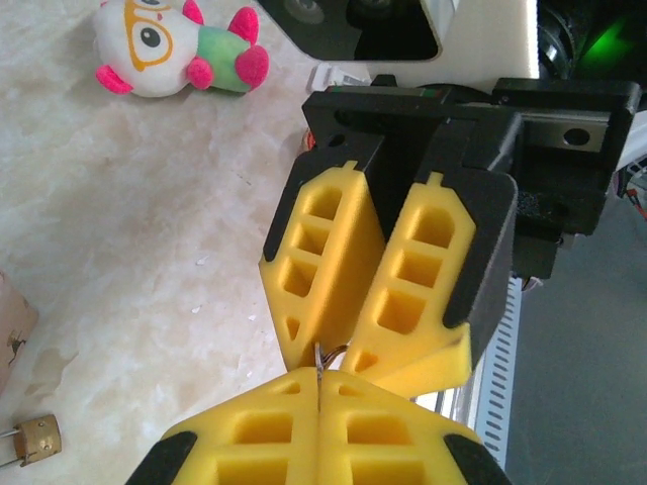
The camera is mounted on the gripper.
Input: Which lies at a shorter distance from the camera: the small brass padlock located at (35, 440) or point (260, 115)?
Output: small brass padlock located at (35, 440)
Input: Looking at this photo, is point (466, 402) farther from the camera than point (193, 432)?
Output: yes
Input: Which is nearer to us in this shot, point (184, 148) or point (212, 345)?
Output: point (212, 345)
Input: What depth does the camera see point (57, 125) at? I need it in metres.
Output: 0.431
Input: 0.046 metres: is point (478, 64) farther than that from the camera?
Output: yes
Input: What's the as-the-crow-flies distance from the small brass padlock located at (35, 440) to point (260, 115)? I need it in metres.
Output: 0.413
